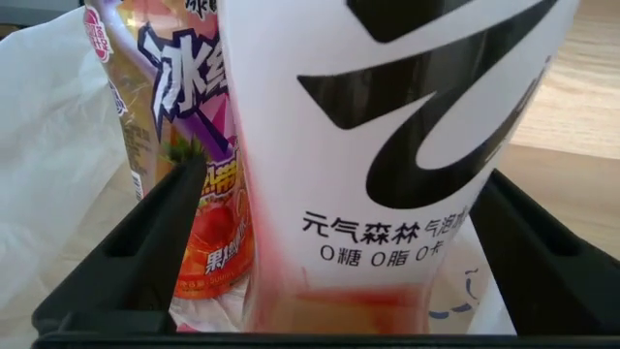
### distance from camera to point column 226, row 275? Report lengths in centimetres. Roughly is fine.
17 centimetres or so.

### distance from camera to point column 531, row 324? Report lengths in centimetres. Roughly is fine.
8 centimetres or so.

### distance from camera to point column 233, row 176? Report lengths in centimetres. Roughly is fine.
15 centimetres or so.

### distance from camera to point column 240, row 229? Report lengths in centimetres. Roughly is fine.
16 centimetres or so.

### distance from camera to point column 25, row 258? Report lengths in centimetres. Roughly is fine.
15 centimetres or so.

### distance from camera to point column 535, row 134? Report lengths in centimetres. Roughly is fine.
37 centimetres or so.

